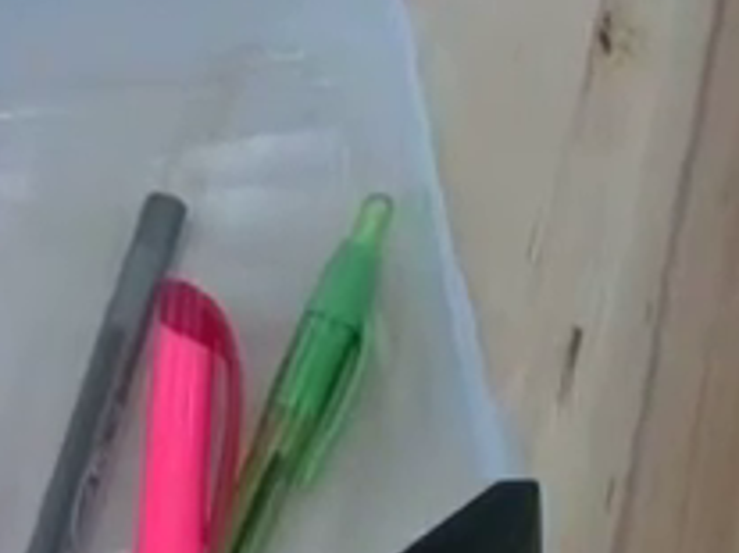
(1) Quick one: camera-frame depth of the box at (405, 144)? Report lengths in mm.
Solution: Approximately 228 millimetres.
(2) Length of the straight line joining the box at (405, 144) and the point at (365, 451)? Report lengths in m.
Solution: Approximately 0.060 metres.
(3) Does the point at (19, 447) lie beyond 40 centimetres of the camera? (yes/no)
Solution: No.
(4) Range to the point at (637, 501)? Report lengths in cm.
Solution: Approximately 22.5 centimetres.
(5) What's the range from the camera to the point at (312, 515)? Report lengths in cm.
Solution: Approximately 22.3 centimetres.
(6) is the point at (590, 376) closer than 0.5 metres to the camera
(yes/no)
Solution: Yes.
